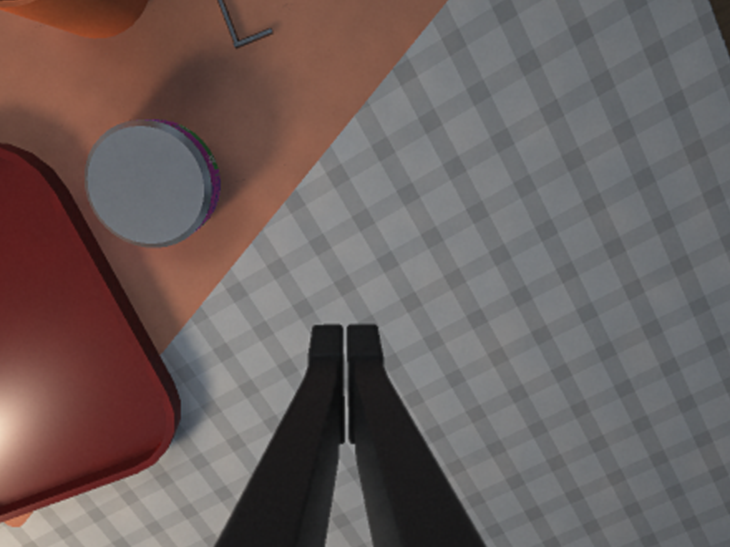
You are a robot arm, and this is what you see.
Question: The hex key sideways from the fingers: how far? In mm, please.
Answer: left 80

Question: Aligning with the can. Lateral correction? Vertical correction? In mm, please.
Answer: left 125 and up 24

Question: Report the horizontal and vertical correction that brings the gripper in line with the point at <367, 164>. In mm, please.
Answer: right 17 and up 33

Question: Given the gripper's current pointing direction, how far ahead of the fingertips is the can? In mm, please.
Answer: 222

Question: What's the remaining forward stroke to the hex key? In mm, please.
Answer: 250

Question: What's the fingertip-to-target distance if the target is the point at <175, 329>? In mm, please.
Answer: 307

